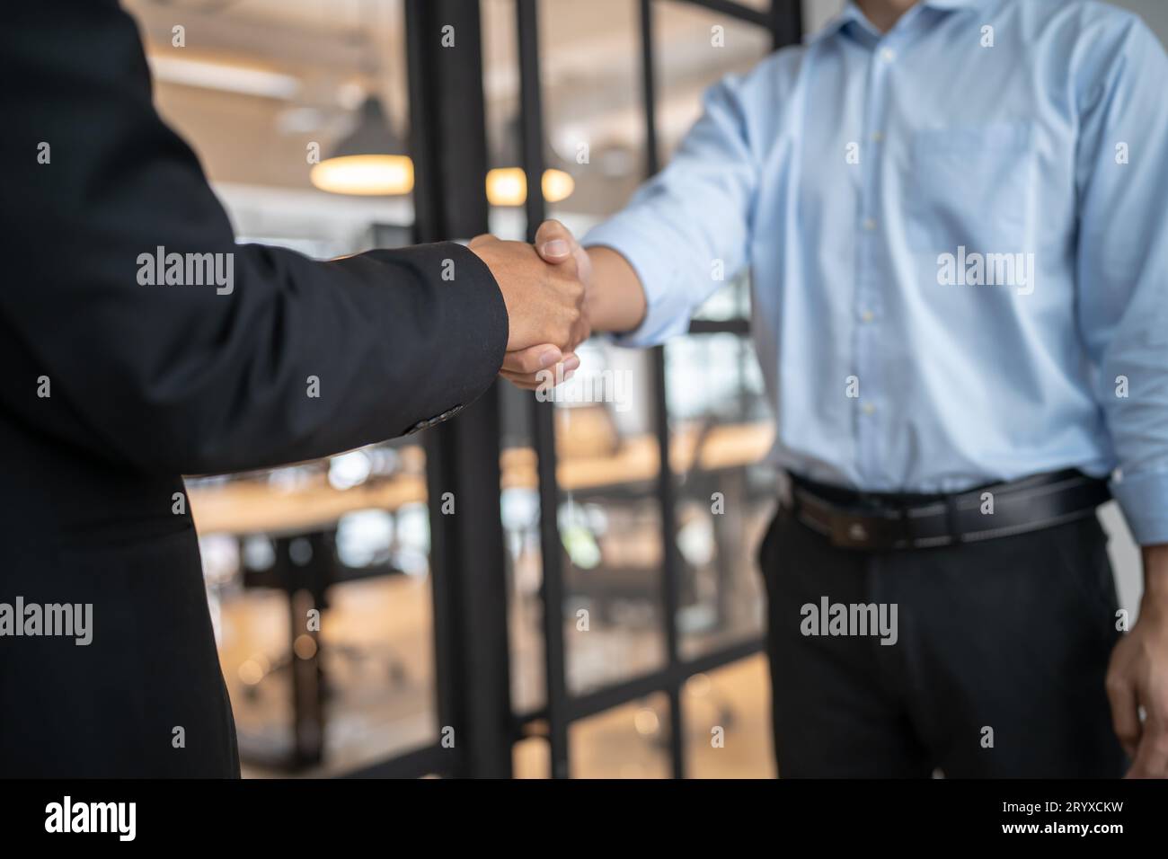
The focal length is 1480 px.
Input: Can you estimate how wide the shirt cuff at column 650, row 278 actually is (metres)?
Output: approximately 0.14 m
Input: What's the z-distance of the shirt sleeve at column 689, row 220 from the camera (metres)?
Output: approximately 1.62 m
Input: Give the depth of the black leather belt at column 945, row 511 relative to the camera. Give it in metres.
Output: approximately 1.53 m
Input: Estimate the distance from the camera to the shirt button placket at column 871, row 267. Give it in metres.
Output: approximately 1.60 m
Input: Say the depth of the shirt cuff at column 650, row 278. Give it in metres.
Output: approximately 1.57 m
